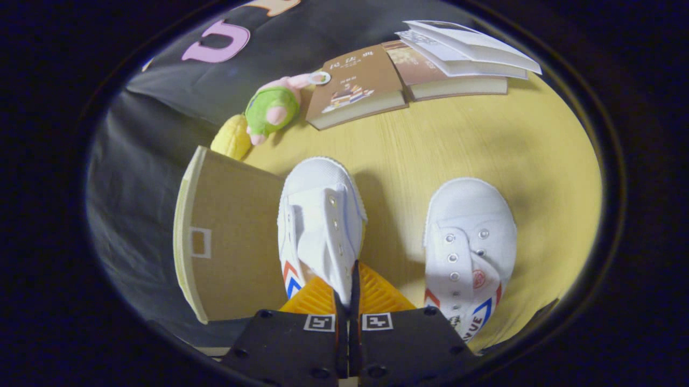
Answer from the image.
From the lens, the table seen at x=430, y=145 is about 19.3 centimeters away.
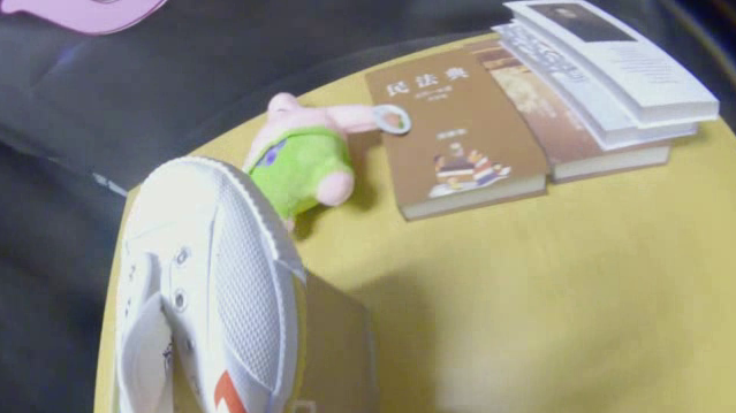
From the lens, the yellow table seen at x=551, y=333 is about 31.2 centimeters away.
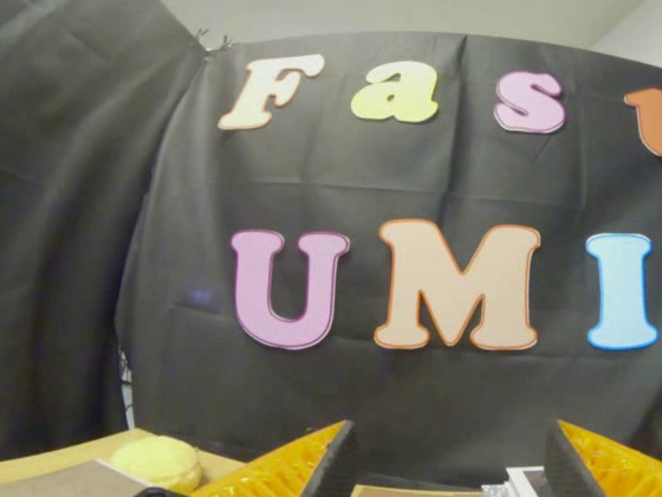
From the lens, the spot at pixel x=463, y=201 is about 89.4 centimeters away.
